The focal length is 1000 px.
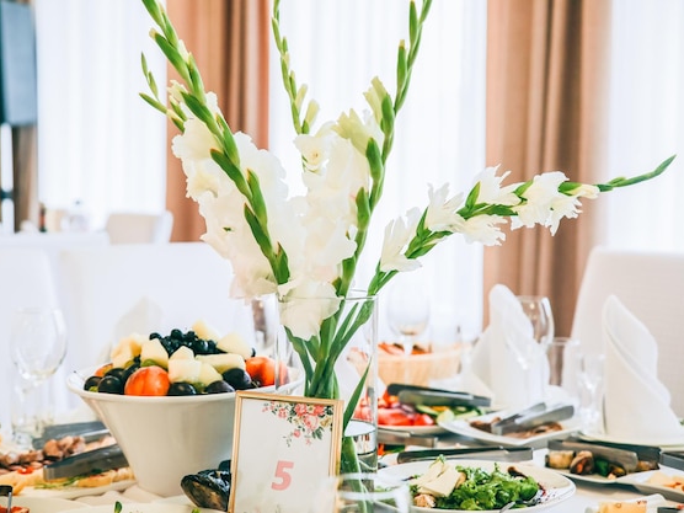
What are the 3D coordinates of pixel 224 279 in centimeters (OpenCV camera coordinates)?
(-29, 6, 247)

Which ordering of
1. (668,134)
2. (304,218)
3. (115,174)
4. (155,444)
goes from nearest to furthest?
(304,218) → (155,444) → (668,134) → (115,174)

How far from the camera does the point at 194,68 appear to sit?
998 millimetres

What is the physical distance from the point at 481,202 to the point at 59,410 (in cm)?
145

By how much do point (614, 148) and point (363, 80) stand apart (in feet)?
4.30

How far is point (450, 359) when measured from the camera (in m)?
2.00

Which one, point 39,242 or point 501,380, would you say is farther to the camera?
point 39,242

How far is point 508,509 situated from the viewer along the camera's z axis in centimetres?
106

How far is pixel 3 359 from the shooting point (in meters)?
2.01

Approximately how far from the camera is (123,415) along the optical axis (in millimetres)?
1192

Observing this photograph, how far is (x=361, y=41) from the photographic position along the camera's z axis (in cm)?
437

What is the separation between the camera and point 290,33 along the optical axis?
4.64 meters

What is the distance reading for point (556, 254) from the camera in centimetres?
355

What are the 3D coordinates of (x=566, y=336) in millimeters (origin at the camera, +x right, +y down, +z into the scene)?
(791, 282, 3528)

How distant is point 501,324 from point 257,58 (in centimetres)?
330

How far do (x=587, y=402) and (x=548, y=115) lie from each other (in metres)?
2.00

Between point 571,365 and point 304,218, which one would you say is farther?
point 571,365

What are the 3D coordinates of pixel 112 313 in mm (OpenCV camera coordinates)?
(-513, 127, 2256)

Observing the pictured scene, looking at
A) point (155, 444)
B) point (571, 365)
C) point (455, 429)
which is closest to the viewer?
point (155, 444)

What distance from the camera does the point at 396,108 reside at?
1.03 meters

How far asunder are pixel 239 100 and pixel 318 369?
3.92m

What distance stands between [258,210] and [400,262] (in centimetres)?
15

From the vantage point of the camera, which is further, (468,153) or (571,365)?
(468,153)
